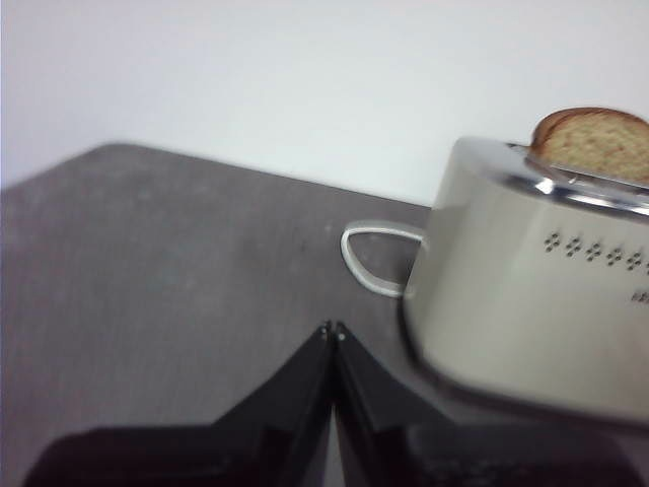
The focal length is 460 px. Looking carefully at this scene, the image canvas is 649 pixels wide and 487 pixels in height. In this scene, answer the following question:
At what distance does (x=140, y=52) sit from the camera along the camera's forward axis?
0.686 meters

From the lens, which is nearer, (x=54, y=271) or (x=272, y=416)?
(x=272, y=416)

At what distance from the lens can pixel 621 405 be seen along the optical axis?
0.339 metres

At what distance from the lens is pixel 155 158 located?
28.12 inches

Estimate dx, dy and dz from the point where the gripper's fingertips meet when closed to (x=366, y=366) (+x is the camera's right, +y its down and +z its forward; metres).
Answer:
(0.007, -0.003, -0.022)

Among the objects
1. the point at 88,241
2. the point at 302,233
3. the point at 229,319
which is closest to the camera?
the point at 229,319

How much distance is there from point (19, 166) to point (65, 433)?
2.140 feet

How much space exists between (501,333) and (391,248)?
0.934 feet

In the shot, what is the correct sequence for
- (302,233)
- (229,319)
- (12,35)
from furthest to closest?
(12,35), (302,233), (229,319)

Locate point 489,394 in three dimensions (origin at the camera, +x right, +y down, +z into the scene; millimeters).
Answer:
(116, 111, 341)

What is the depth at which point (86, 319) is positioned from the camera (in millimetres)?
351

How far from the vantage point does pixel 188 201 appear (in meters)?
0.591

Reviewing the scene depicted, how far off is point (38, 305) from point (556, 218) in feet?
1.221

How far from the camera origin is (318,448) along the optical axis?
0.100 m

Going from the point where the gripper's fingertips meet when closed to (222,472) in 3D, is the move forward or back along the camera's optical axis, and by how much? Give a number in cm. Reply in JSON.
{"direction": "back", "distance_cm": 7.1}

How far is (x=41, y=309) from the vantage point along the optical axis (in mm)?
349

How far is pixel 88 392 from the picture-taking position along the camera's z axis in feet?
0.957

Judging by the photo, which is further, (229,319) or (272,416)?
(229,319)

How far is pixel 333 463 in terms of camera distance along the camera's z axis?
0.941 feet

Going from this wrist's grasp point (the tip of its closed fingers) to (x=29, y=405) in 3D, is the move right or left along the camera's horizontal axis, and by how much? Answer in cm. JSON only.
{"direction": "left", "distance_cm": 18.0}

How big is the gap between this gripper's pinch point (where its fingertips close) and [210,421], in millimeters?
203

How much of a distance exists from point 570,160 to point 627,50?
0.483 m

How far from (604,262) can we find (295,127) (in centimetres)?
54.5

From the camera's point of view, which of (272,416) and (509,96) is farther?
(509,96)

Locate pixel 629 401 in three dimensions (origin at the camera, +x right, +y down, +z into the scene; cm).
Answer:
(21.7, 11.5, 33.7)

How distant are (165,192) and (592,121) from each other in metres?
0.483

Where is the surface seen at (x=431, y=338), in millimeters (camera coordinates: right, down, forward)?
(75, 72, 350)
